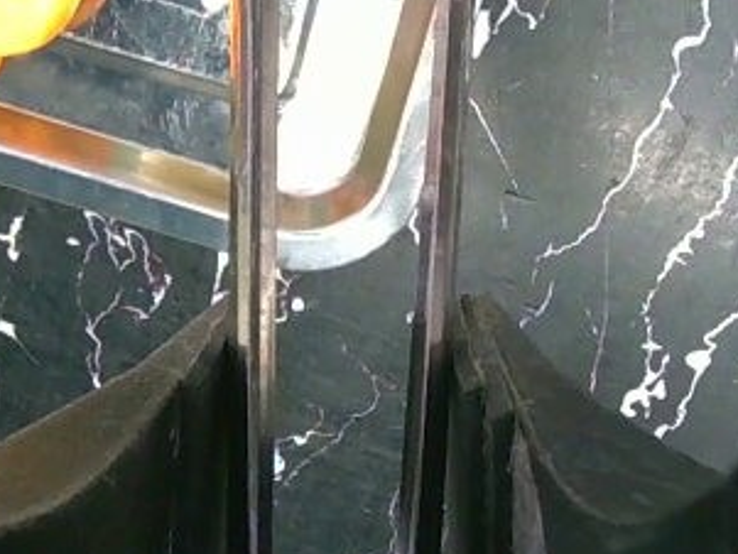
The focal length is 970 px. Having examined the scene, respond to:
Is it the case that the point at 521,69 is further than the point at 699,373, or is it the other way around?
the point at 699,373

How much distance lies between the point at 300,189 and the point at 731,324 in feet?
0.438

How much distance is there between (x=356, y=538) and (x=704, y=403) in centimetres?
12.8

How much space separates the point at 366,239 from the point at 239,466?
0.155 meters

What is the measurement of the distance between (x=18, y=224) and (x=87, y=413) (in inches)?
8.78

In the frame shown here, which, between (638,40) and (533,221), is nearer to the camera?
(638,40)

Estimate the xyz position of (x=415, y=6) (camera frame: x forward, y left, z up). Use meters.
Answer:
(0.252, -0.012, 0.072)

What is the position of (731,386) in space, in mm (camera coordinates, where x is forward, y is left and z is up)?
(294, -111, -33)

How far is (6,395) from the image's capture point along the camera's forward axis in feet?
1.096

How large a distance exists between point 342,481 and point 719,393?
126 millimetres

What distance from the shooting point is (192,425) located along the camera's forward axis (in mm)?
100

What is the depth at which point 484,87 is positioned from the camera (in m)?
0.260

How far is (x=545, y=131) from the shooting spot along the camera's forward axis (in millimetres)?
264

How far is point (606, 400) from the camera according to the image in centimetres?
30.2

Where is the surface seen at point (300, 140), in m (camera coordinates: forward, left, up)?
(0.274, 0.019, 0.039)

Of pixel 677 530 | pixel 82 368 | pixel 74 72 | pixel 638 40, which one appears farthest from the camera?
pixel 82 368

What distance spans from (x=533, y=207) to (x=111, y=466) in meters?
0.210

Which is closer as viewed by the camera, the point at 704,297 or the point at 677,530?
the point at 677,530

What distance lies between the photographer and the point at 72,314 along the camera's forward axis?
1.031ft

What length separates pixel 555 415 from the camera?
9.4 cm

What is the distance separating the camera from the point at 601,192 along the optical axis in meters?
0.270

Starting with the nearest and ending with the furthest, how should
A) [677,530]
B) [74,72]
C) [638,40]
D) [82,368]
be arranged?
[677,530]
[638,40]
[74,72]
[82,368]

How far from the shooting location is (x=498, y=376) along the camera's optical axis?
4.17 inches
